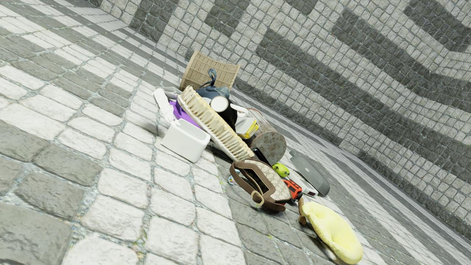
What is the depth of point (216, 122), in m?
0.873
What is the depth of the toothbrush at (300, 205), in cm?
86.8
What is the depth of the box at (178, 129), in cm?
79.8
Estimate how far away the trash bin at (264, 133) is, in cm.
111.2
